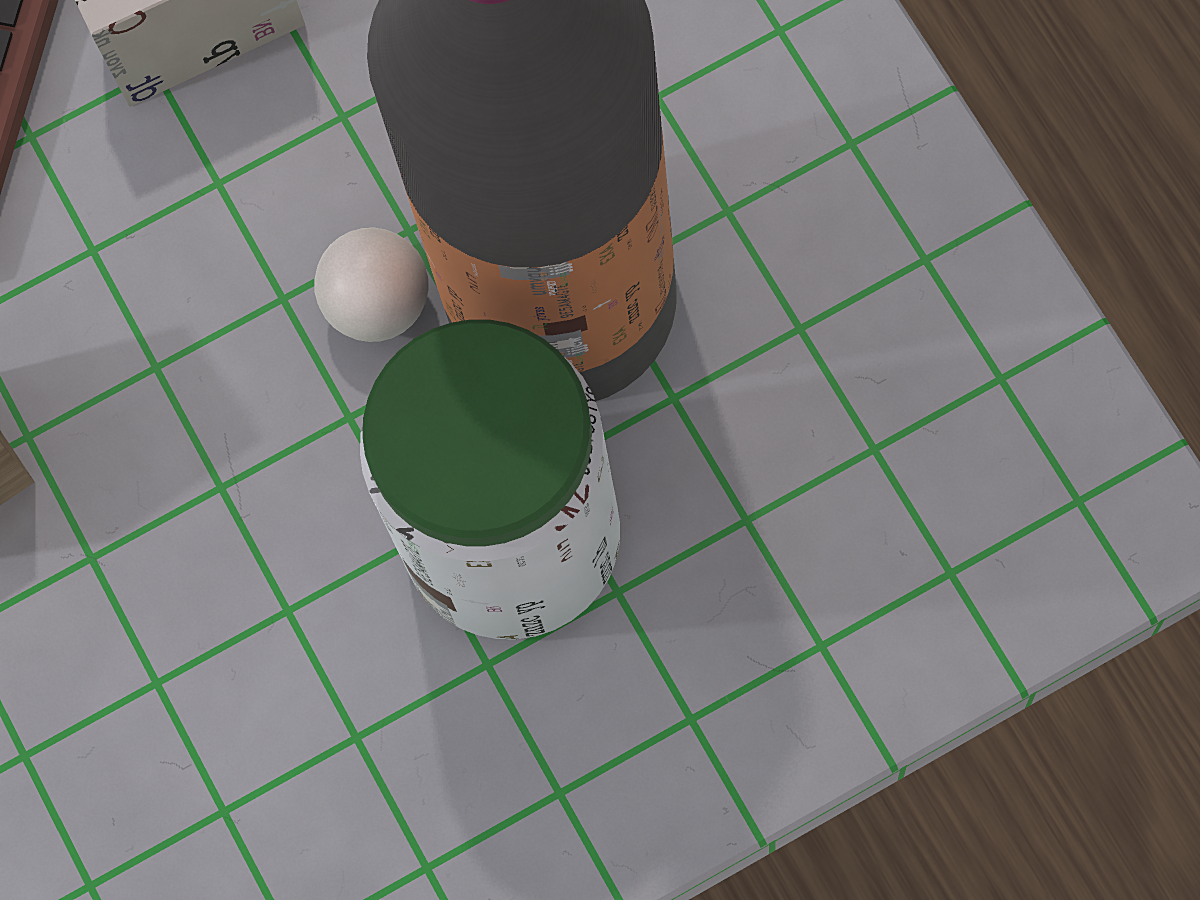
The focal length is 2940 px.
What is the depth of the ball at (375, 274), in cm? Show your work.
True span: about 4.2 cm
Opposite edges: (346, 335), (396, 234)
Apparent span = sqrt((396 - 346)^2 + (335 - 234)^2) = 113 px
Distance = focal length * true span / apparent span = 2940 * 4.2 / 113 = 109.3 cm
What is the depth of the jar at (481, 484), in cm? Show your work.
True span: about 7.8 cm
Opposite edges: (388, 530), (601, 426)
Apparent span = sqrt((601 - 388)^2 + (530 - 426)^2) = 237 px
Distance = focal length * true span / apparent span = 2940 * 7.8 / 237 = 96.8 cm
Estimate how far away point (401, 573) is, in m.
1.096
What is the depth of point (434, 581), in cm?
101.8
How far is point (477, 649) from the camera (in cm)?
108.6
